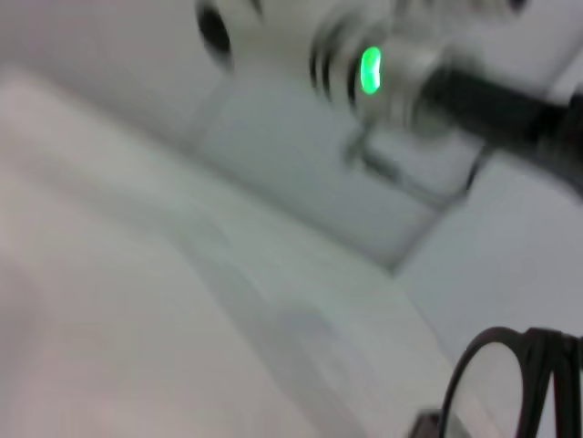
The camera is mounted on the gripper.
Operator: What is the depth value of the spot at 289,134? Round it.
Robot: 67 centimetres
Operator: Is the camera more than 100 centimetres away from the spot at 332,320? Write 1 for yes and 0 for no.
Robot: 0
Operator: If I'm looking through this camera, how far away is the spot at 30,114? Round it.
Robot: 49 centimetres
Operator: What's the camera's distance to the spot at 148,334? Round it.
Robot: 36 centimetres
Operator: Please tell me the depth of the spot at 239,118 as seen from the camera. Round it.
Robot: 65 centimetres
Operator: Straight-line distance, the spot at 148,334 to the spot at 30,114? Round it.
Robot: 25 centimetres
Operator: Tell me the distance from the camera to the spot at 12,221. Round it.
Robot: 36 centimetres
